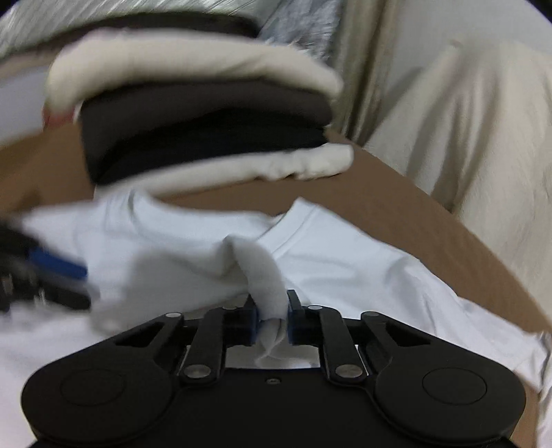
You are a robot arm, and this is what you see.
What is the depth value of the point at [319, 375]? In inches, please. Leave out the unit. 2.2
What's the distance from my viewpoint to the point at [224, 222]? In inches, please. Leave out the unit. 10.4
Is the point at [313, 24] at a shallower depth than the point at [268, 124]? no
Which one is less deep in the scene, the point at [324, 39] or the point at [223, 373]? point at [223, 373]
